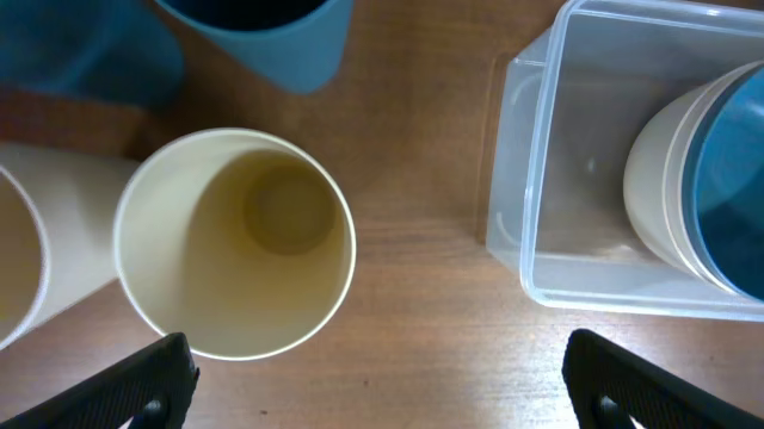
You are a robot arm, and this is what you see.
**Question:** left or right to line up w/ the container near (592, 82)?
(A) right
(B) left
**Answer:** (A)

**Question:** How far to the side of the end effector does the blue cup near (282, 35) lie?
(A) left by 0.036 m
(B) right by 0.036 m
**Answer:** (A)

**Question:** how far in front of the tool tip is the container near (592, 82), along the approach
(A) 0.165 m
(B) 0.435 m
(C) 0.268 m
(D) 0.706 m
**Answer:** (C)

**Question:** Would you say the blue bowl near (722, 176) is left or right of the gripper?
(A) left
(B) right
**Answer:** (B)

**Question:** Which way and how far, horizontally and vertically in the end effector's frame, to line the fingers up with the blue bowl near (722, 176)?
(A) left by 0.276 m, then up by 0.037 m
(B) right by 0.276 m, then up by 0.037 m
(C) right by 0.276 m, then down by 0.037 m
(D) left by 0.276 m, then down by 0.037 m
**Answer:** (C)

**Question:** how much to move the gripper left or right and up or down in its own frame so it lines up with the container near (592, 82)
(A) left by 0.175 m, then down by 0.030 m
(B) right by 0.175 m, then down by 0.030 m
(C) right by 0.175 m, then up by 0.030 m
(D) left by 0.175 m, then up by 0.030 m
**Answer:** (C)

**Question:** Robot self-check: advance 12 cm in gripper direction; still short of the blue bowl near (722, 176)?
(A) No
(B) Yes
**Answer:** (B)

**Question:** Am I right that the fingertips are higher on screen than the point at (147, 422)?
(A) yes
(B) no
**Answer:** (A)

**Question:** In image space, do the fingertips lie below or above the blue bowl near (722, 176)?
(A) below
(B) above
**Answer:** (A)

